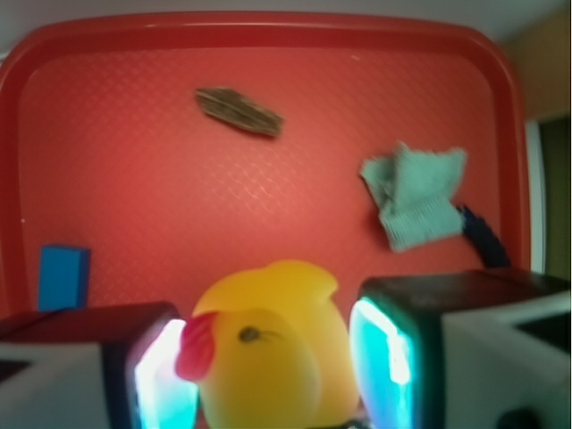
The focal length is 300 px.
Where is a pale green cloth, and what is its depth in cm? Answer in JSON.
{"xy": [412, 183], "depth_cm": 20.1}
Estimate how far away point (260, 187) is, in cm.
21.8
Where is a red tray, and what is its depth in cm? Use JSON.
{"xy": [181, 200], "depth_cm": 21.4}
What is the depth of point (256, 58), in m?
0.213
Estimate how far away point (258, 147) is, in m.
0.217
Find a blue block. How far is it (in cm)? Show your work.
Location: (64, 264)
Opposite edges: (39, 277), (87, 280)
Size in the image = sqrt((87 - 39)^2 + (280 - 277)^2) = 48 px
Real size ≈ 3.4 cm
Depth = focal length * real size / size in the image = 300 * 3.4 / 48 = 21.2 cm
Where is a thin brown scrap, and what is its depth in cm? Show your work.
Location: (223, 103)
Opposite edges: (196, 91), (281, 127)
Size in the image = sqrt((281 - 196)^2 + (127 - 91)^2) = 92 px
Real size ≈ 6.5 cm
Depth = focal length * real size / size in the image = 300 * 6.5 / 92 = 21.2 cm
